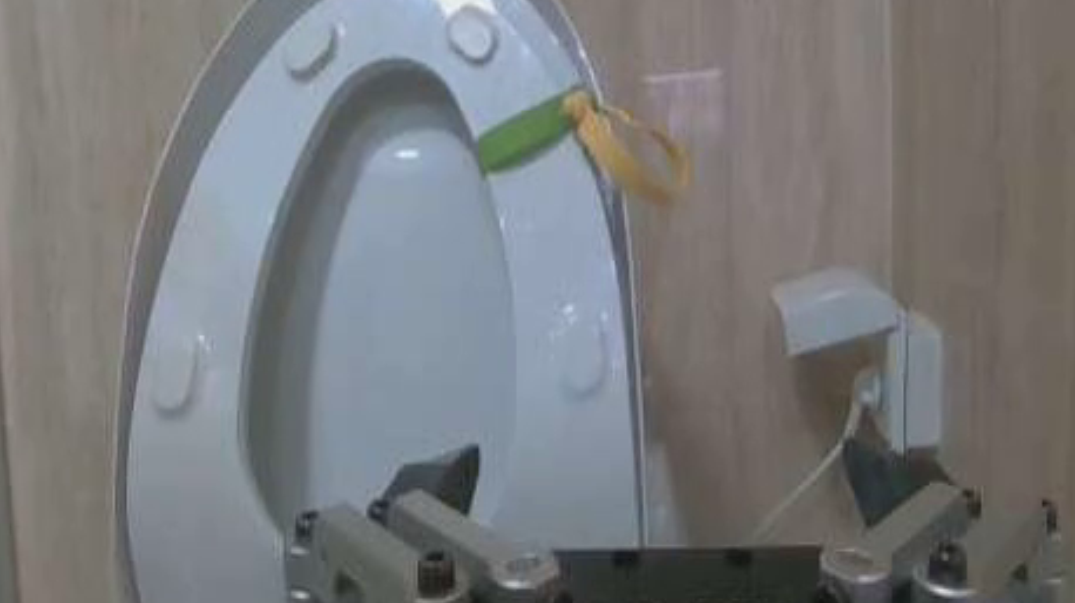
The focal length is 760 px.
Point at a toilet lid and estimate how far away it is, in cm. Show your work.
Pixel: (355, 306)
Opposite edges: (126, 318), (632, 292)
Size in the image = √((632 − 126)² + (318 − 292)²) = 507 px
Real size ≈ 36.8 cm
Depth = focal length × real size / size in the image = 760 × 36.8 / 507 = 55.2 cm
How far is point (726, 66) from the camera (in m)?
0.87
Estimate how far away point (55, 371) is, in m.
0.88
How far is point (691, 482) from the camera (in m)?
0.88
